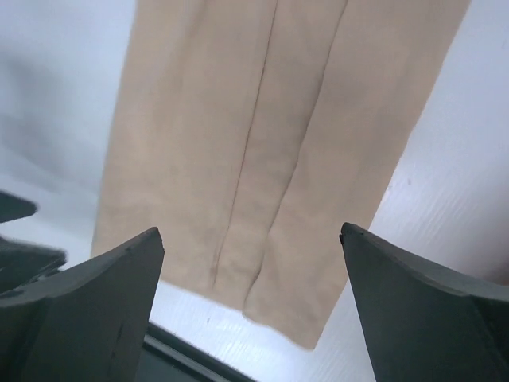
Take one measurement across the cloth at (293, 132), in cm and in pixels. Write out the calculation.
True size ≈ 26.7 cm
Opposite edges: (126, 59), (390, 175)
Apparent size = √((390 − 126)² + (175 − 59)²) = 288 px
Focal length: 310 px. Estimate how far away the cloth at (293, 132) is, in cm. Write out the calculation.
Distance = focal length × true size ÷ apparent size = 310 × 26.7 ÷ 288 = 28.7 cm
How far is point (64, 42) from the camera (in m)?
0.297
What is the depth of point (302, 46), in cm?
26.6
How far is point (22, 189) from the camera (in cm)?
33.9
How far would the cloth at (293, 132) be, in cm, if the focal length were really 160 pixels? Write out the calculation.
Distance = focal length × true size ÷ apparent size = 160 × 26.7 ÷ 288 = 14.8 cm
